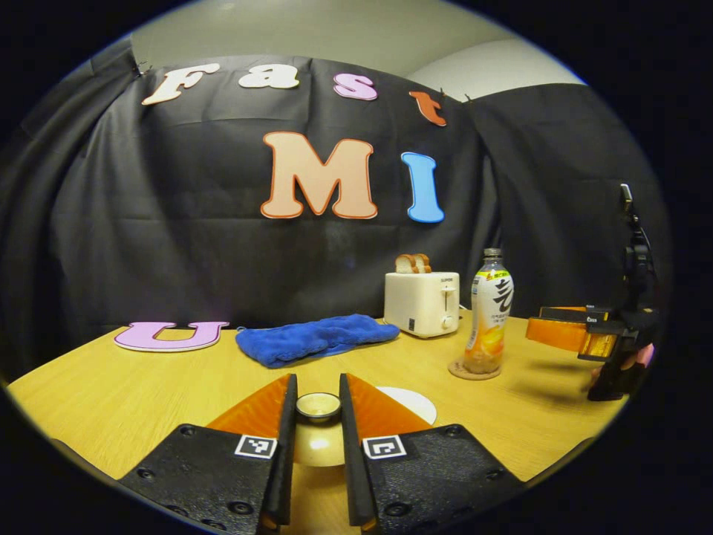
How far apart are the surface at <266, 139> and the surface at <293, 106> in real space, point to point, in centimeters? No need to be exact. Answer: 21
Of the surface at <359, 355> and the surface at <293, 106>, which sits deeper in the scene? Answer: surface at <293, 106>
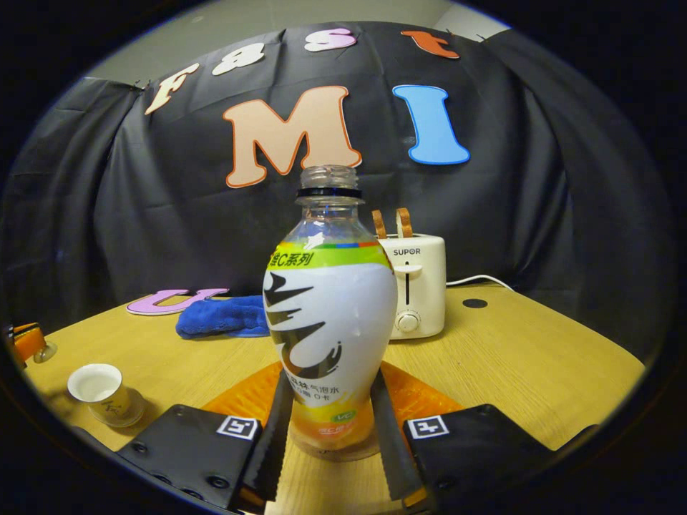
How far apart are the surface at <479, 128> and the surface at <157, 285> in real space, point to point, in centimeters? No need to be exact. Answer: 132
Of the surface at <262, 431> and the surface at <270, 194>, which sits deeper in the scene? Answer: surface at <270, 194>
